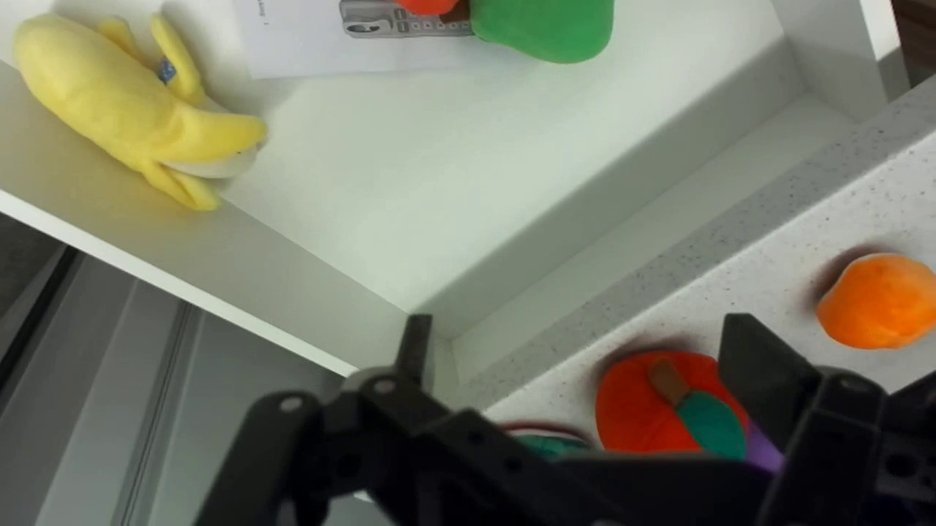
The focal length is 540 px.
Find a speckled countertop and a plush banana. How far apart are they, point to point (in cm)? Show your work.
Speckled countertop: at (782, 249), depth ≈ 28.1 cm
Plush banana: at (96, 96), depth ≈ 28.1 cm
Offset in the image plane ≈ 36.8 cm
Depth offset = 28.1 − 28.1 = 0.0 cm
Total distance = √(offset in the image plane² + depth offset²) = √(36.8² + 0.0²) = 36.8 cm
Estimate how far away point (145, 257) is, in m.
0.309
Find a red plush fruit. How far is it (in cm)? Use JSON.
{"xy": [632, 402], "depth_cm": 28.6}
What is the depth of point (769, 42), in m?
0.361
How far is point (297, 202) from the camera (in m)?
0.394
